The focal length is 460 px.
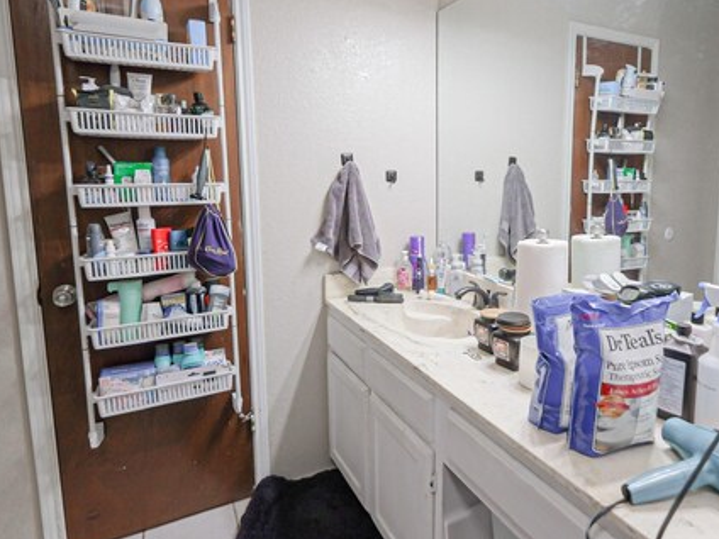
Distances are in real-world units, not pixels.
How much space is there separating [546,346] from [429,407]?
18.7 inches

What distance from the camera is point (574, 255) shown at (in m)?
1.36

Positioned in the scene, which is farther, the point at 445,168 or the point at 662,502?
the point at 445,168

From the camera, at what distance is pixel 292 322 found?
2.10 metres

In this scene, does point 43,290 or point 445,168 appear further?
point 445,168

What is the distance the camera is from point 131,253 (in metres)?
1.71

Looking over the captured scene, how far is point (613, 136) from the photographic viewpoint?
1358 millimetres

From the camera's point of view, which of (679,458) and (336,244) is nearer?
(679,458)

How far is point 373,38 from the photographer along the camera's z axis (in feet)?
6.56

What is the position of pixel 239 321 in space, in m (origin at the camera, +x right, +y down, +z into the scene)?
(-0.47, 0.20, 2.01)

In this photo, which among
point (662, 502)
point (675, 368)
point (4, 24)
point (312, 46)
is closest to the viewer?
point (662, 502)

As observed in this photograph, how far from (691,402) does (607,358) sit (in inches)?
11.4

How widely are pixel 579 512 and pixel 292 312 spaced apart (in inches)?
58.4

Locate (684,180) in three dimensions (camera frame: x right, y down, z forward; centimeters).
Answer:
(89, -24, 114)

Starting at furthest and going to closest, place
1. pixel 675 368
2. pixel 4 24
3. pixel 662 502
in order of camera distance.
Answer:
pixel 4 24 → pixel 675 368 → pixel 662 502

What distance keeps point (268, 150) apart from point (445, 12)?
1034 millimetres

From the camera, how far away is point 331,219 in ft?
6.63

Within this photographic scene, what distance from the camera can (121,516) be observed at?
1.98 meters

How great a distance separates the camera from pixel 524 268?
135 cm

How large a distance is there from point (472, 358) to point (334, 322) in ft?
2.65

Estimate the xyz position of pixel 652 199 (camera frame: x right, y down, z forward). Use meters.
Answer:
(0.86, -0.21, 1.24)

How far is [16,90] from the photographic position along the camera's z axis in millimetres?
1613

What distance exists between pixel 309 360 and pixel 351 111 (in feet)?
3.70
